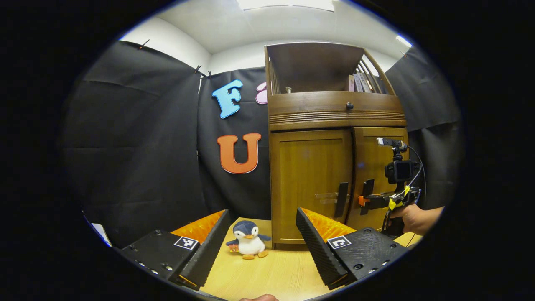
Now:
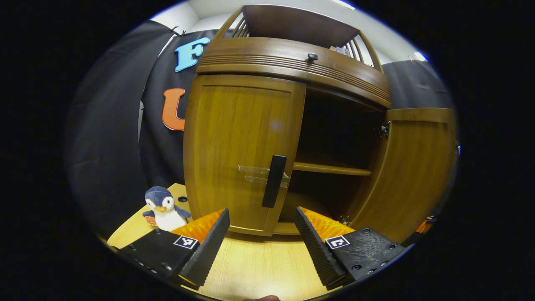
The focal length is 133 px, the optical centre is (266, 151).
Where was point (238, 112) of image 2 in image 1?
[311, 159]
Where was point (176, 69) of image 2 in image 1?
[221, 116]
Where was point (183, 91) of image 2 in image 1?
[236, 138]
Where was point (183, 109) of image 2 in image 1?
[241, 154]
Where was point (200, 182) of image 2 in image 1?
[285, 212]
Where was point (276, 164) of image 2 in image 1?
[342, 189]
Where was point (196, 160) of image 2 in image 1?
[283, 197]
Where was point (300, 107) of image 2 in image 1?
[350, 147]
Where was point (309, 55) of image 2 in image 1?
[346, 104]
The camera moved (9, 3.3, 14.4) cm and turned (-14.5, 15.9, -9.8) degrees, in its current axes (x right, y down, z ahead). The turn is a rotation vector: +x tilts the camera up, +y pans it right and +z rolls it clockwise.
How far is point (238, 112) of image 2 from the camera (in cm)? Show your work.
In image 1: (311, 159)
Lens distortion: too large to triangulate
Estimated depth ≈ 27.5 cm
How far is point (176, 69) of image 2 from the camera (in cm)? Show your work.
In image 1: (221, 116)
Lens distortion: too large to triangulate
Estimated depth ≈ 55.0 cm
